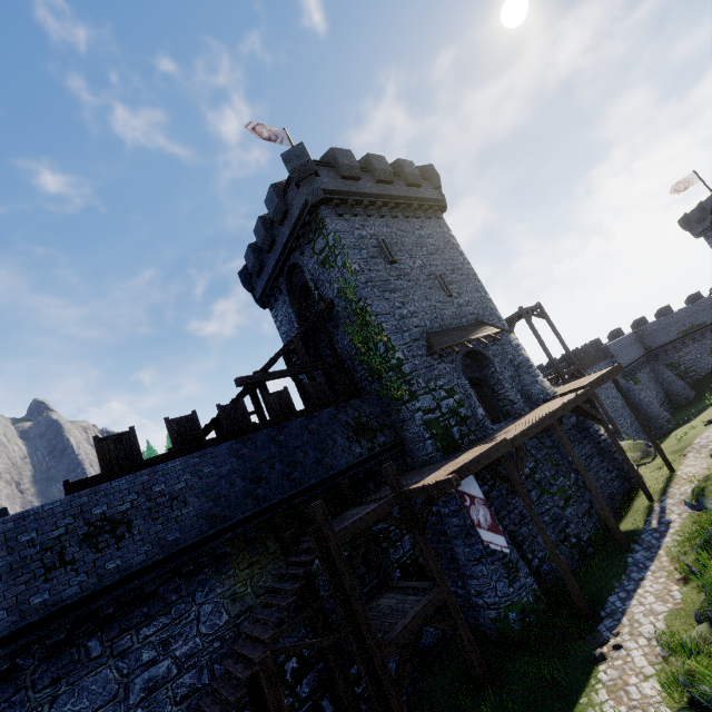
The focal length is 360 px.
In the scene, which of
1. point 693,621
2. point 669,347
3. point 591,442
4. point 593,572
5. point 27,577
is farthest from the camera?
point 669,347

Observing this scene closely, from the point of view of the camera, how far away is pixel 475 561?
508 inches

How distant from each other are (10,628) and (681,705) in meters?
14.5

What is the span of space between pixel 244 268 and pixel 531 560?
79.3 feet

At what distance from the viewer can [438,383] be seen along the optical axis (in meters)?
16.9

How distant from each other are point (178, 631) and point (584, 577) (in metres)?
14.2

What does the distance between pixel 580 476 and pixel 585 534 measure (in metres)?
3.05

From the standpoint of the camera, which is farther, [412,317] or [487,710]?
[412,317]

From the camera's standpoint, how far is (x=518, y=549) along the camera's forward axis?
1362 centimetres

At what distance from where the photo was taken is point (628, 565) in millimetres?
13055

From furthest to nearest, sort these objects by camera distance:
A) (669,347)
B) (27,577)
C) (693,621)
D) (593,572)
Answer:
(669,347)
(593,572)
(693,621)
(27,577)

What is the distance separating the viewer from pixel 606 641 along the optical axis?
1011cm

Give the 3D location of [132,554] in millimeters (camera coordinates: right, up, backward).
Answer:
(-6197, -5517, -9891)

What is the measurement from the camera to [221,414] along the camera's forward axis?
13898 millimetres

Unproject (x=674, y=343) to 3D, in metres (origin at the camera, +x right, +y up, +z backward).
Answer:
(34.50, 1.38, -38.53)

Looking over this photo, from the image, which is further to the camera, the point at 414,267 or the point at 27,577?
the point at 414,267

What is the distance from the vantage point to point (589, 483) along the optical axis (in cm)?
1452

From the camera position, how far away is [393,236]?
20.2 metres

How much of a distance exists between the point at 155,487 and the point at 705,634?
14181 millimetres

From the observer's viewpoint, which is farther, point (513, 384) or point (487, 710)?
point (513, 384)

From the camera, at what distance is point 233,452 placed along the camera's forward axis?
41.3 feet

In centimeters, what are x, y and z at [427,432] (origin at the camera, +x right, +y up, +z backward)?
(316, -335, -1566)

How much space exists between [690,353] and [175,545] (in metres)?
50.3
